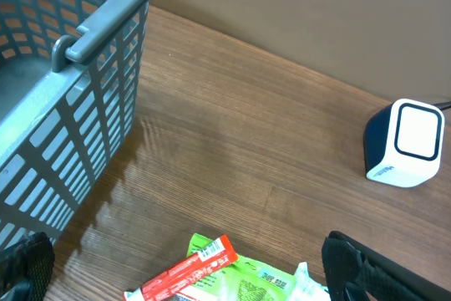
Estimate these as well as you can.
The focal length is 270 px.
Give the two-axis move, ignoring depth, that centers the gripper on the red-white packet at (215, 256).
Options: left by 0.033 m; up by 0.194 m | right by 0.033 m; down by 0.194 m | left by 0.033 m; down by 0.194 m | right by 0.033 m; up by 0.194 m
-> right by 0.033 m; down by 0.194 m
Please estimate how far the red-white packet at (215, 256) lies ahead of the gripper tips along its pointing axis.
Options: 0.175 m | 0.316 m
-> 0.175 m
